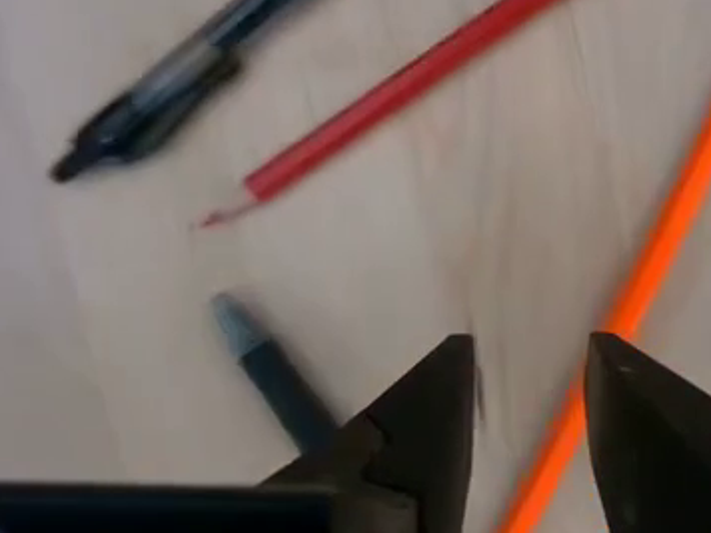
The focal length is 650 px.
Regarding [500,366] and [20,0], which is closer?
[500,366]

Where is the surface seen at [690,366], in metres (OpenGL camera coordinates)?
(0.081, -0.025, -0.147)

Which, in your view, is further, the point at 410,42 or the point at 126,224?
the point at 126,224

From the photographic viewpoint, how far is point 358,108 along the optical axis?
6.29 inches

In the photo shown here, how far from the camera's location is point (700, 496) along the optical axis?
0.06 meters

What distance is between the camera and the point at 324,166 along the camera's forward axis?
16.5 cm

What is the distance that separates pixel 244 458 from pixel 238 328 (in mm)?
35

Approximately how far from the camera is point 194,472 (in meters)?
0.18

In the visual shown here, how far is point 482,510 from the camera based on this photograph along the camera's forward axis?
16.3 cm

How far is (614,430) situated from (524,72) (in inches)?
3.87

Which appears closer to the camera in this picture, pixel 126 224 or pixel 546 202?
pixel 546 202

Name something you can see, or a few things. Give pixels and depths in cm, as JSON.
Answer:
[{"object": "orange pencil", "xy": [672, 236], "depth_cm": 14.4}]

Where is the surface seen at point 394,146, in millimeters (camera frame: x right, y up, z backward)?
(10, 30, -161)

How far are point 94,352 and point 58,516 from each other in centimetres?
15.6

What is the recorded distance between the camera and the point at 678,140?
144mm

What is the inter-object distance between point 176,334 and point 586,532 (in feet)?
0.38

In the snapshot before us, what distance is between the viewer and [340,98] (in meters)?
0.16

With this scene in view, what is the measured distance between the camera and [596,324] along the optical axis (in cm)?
15.2
